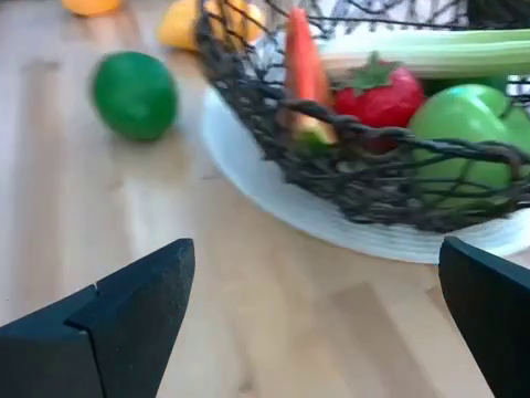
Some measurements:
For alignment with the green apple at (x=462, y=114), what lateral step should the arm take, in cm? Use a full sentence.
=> The side offset from the fingertips to the green apple at (x=462, y=114) works out to 9.3 cm right.
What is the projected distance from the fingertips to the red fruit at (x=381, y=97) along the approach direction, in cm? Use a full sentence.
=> Along where the gripper points, the separation between its tips and the red fruit at (x=381, y=97) is 16.2 cm.
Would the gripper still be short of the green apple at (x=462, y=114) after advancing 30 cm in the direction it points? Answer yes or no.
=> no
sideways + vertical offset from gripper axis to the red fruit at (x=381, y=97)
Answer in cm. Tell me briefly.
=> The gripper should go 5.2 cm right and 3.4 cm up.
